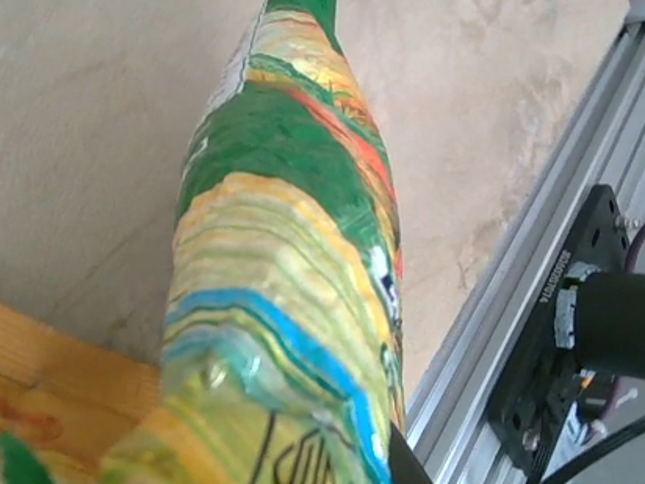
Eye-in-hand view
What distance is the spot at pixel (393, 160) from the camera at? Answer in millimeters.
It's roughly 272 mm from the lens.
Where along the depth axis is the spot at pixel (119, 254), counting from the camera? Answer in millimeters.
The depth is 184 mm.
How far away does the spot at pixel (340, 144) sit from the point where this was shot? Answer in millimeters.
100 mm or so.
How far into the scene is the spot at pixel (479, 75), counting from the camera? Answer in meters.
About 0.322 m.
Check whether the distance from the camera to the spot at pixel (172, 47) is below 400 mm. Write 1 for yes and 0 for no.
1
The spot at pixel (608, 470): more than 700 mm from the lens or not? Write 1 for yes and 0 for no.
0
